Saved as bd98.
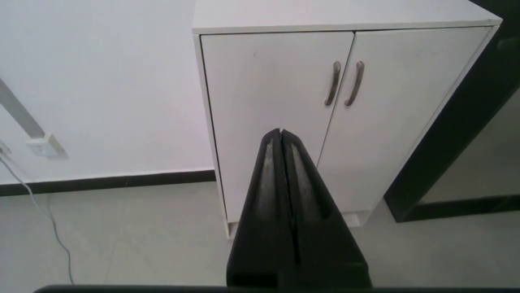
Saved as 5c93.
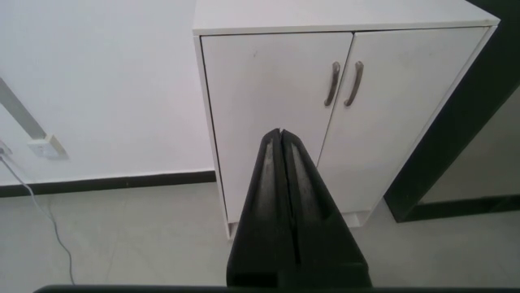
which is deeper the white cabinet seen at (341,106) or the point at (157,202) the point at (157,202)
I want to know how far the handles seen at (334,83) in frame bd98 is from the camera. 48.9 cm
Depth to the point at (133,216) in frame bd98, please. 103.6 cm
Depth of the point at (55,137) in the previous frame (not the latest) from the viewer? 88.3 cm
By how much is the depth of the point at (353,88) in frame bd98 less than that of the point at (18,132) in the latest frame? 33.8 cm
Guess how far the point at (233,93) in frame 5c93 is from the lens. 48.6 cm
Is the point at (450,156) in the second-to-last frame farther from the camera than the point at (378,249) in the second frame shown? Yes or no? no
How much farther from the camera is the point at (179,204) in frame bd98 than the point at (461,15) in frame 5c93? 61.2 cm
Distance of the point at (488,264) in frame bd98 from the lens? 99.9 cm
